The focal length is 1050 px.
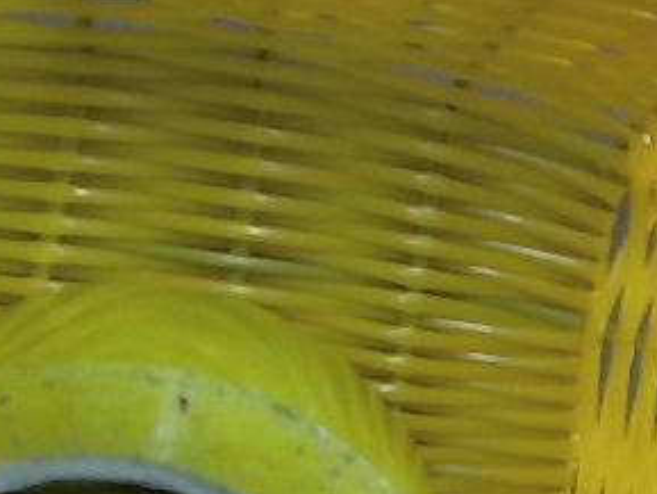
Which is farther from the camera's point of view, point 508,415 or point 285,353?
point 508,415

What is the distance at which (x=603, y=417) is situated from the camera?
183 mm

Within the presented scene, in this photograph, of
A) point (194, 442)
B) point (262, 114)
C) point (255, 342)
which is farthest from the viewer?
point (262, 114)

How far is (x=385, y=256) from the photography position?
0.183 m

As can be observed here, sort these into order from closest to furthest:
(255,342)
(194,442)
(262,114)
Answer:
(194,442), (255,342), (262,114)

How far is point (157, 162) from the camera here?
7.02 inches

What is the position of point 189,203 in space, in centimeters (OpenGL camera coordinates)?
(-2.4, 0.7, -18.0)

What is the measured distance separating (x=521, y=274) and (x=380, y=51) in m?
0.046

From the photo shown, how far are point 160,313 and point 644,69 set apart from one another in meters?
0.084

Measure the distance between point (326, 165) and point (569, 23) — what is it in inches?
1.85

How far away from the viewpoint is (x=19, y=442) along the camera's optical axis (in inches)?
5.16

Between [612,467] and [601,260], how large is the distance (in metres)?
0.035

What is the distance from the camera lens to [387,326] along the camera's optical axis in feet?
0.601

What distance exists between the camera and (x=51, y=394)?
0.429 ft

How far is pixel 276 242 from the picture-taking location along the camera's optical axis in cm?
18.0

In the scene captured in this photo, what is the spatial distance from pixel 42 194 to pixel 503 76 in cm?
8.0

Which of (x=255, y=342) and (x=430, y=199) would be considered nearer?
(x=255, y=342)

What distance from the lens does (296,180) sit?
0.179 metres

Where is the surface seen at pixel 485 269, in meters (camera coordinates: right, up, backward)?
(0.027, -0.004, -0.184)

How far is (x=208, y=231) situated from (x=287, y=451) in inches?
2.23

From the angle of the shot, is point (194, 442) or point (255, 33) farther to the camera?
point (255, 33)

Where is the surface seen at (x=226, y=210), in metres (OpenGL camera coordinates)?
(-0.018, 0.006, -0.181)

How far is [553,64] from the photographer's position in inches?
6.61
